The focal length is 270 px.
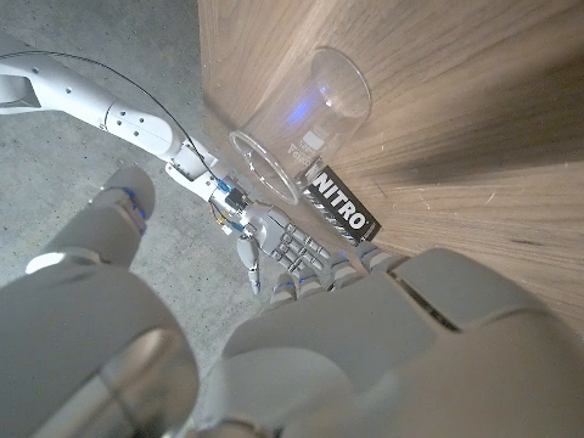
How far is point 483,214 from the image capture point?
8.57 inches

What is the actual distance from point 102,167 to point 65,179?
4.13 inches

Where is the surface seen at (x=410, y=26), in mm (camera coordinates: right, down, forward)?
(66, -98, 150)

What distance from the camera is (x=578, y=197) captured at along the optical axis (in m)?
0.149

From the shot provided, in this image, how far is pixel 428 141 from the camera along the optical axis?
0.203 m

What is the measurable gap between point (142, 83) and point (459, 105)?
3.316 ft

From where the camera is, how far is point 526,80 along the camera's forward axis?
12.7cm

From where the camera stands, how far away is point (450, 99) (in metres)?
0.163

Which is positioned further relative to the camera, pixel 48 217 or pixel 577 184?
pixel 48 217

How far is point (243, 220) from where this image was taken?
547mm

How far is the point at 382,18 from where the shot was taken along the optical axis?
159 mm

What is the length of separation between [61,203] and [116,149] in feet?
0.722

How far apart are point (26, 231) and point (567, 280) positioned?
119.4 cm

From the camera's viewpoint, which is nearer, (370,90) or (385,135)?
(370,90)

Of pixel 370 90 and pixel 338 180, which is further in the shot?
pixel 338 180

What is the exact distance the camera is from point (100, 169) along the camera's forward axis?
892 millimetres

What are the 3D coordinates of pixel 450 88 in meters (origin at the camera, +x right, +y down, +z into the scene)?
(0.094, -0.071, 0.159)

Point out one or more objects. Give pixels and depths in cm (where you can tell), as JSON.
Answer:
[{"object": "beaker", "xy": [303, 119]}, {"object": "box", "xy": [344, 208], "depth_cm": 38.7}]
